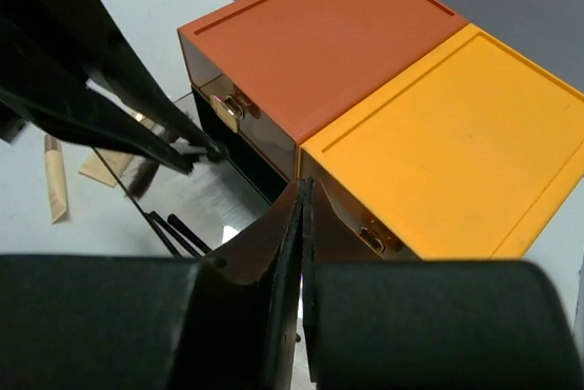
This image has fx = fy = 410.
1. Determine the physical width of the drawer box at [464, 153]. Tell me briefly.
The width of the drawer box at [464, 153] is 16.1 cm.
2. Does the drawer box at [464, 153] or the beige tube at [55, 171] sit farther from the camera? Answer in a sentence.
Comparing the beige tube at [55, 171] and the drawer box at [464, 153], the more distant object is the beige tube.
